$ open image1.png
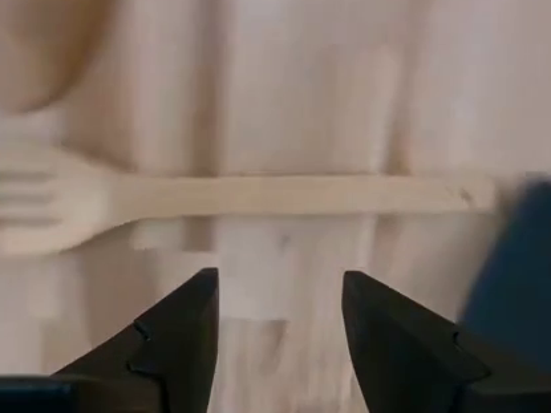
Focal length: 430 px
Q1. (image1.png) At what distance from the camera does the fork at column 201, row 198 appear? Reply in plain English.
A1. Looks like 234 millimetres.

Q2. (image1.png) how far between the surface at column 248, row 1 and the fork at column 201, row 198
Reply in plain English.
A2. Best guess: 103 millimetres.

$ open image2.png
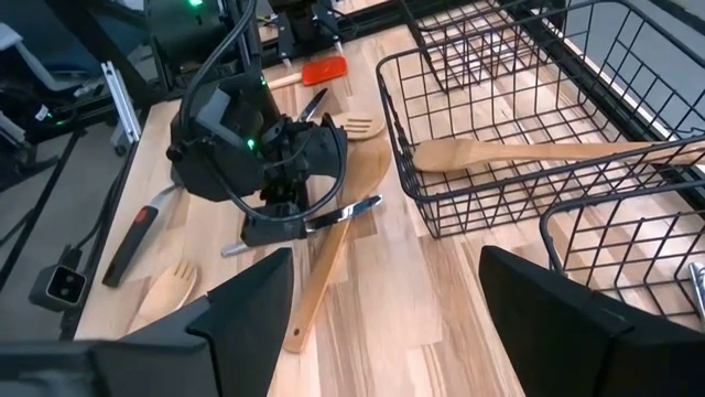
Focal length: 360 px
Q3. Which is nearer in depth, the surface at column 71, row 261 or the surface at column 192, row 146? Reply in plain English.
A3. The closer one is the surface at column 192, row 146.

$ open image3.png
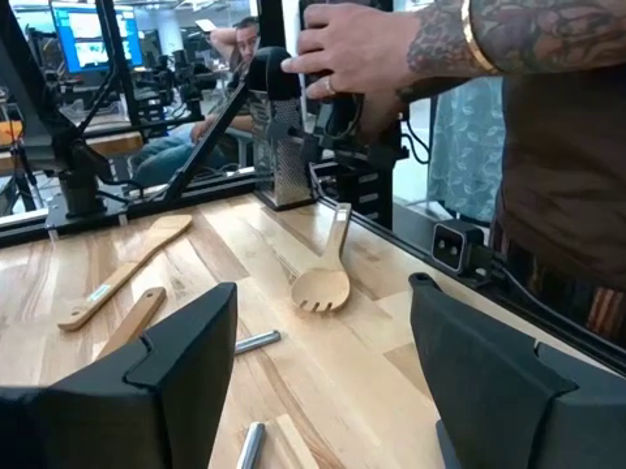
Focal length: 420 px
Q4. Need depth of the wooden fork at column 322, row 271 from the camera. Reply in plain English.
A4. It's 479 millimetres away.

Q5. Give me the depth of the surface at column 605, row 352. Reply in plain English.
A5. The surface at column 605, row 352 sits about 354 millimetres away.

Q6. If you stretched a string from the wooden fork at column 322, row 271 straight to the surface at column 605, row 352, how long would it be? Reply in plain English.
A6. That's roughly 266 millimetres.

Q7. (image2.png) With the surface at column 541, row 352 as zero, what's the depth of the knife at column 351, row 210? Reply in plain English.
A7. Around 371 millimetres, I think.

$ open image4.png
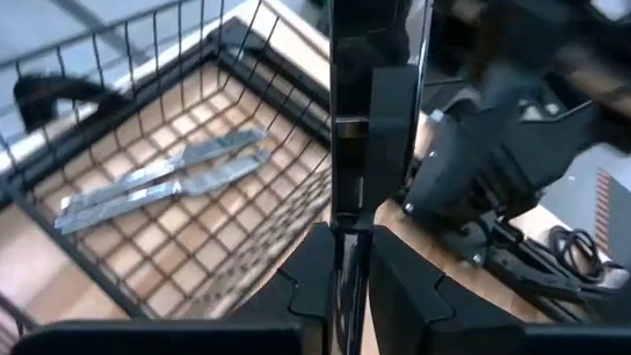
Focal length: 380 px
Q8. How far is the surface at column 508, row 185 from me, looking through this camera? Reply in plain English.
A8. It's roughly 384 millimetres from the lens.

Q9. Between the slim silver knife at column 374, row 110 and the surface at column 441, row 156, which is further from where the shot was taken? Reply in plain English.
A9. Farther: the surface at column 441, row 156

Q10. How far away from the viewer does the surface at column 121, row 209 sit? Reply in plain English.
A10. Depth: 345 millimetres.

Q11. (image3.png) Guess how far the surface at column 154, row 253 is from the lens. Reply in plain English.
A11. 582 millimetres.

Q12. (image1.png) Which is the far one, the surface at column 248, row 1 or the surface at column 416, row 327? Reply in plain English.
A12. The surface at column 248, row 1 is farther.

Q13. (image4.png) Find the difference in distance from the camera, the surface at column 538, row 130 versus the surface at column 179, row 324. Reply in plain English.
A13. by 338 millimetres

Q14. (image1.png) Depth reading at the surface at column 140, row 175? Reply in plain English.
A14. Roughly 229 millimetres.

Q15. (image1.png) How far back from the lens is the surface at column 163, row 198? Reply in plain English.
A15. I'd estimate 232 millimetres.

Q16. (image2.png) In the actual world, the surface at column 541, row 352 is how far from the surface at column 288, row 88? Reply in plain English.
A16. Somewhere around 654 millimetres.

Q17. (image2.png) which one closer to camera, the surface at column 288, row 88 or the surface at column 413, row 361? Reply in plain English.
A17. It's the surface at column 413, row 361.

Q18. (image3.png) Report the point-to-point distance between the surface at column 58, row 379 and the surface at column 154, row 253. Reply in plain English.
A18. Somewhere around 250 millimetres.

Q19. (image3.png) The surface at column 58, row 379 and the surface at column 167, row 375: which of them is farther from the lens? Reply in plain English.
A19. The surface at column 58, row 379 is further.

